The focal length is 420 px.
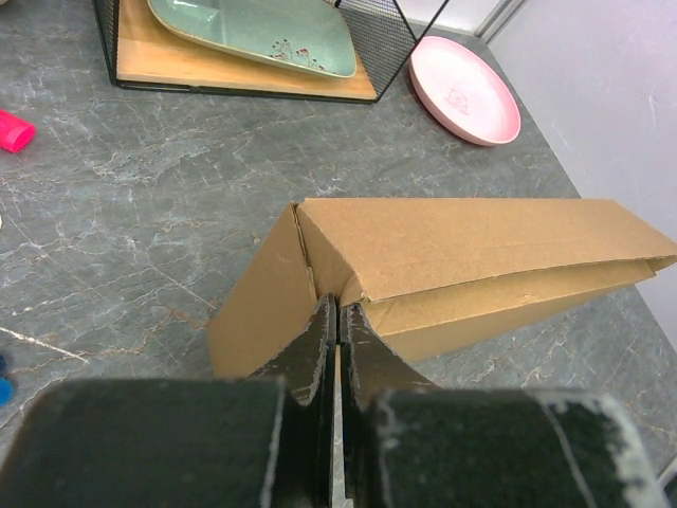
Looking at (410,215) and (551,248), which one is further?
(551,248)

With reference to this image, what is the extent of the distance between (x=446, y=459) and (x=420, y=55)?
0.652 meters

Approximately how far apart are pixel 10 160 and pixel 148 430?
0.355 metres

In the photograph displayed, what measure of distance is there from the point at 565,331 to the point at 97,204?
1.670 feet

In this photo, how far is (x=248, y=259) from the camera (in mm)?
347

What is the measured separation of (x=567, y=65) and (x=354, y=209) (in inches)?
27.64

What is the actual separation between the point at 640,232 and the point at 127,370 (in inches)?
14.00

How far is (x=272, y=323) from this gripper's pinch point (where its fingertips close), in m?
0.059

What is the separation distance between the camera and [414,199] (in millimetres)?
197

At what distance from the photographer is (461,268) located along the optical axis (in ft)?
0.553

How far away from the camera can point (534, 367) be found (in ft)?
1.470

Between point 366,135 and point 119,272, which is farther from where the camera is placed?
point 366,135

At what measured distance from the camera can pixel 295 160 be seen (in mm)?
420

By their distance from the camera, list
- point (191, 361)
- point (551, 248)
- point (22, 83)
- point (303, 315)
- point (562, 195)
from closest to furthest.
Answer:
point (303, 315), point (551, 248), point (191, 361), point (22, 83), point (562, 195)

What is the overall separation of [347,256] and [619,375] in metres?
0.520

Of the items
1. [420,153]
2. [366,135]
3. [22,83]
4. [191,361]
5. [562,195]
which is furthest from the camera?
[562,195]

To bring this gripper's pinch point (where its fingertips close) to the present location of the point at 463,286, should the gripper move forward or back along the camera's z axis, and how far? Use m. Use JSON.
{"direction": "forward", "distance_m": 0.045}

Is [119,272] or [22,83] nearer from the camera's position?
[119,272]

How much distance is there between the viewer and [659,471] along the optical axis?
467 mm

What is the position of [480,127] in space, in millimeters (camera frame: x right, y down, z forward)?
(200, -187, 604)

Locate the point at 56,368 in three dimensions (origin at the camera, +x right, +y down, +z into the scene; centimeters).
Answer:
(-17.9, 7.0, 25.4)

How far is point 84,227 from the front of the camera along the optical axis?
29.8cm

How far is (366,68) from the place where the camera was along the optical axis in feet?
1.702

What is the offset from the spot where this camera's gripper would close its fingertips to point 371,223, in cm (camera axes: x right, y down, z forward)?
(1.3, -3.1, 2.0)

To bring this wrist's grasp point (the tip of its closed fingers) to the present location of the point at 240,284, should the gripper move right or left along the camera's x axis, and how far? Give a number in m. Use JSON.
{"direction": "left", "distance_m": 0.055}

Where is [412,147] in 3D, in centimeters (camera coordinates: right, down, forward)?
(8.4, -13.5, 51.8)

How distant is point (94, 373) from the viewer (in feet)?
0.861
